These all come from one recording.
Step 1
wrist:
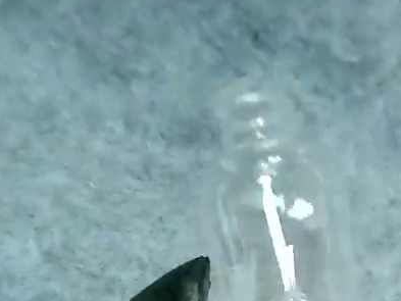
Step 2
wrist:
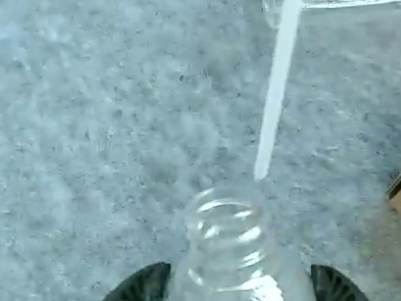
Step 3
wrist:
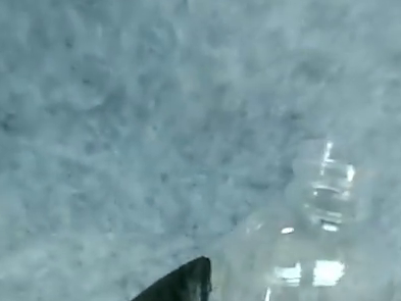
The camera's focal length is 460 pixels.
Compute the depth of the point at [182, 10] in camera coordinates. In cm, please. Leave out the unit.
11.4
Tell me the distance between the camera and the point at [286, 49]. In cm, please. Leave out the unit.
11.3
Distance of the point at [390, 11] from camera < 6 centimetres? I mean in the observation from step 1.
No.
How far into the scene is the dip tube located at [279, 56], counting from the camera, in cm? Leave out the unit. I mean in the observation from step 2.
22.8
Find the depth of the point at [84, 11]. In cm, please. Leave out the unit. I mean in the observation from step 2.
24.5
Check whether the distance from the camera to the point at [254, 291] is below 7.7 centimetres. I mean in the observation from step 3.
No.
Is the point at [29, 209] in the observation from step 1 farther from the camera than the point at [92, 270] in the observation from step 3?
Yes.
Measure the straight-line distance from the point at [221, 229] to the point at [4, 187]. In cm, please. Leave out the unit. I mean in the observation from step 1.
7.6
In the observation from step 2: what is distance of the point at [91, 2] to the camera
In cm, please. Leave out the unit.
24.7
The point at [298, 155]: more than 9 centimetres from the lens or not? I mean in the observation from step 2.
Yes.
